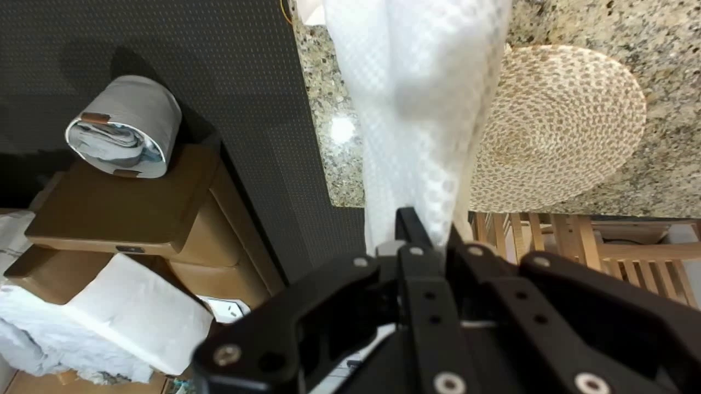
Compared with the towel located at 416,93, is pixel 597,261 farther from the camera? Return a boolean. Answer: true
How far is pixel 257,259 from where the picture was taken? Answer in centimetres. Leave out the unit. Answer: 259.5
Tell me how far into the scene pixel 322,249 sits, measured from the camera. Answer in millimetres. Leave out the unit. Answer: 2778
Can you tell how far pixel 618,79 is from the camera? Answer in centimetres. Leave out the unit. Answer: 55.3
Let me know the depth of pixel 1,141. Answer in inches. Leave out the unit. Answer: 89.8
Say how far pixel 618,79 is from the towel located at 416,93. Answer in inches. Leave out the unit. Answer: 21.5
